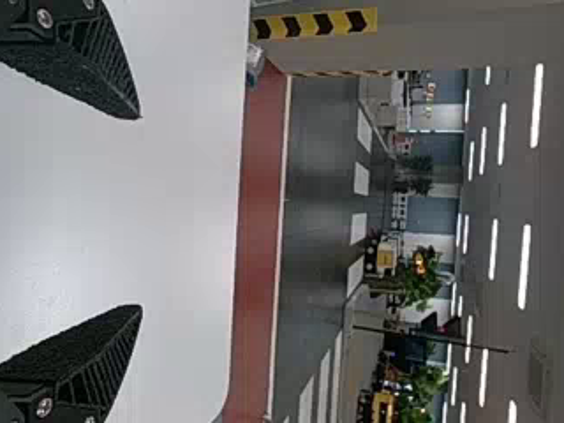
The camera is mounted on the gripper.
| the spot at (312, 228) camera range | 428.6 cm |
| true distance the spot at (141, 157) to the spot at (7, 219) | 14.7 cm |
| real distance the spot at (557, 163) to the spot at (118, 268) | 587.8 cm |
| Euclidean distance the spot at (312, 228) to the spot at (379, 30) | 243.9 cm |
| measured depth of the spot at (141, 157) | 39.5 cm |
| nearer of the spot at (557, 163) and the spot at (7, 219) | the spot at (7, 219) |
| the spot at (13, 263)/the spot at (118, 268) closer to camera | the spot at (13, 263) |
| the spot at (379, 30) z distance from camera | 219.6 cm |
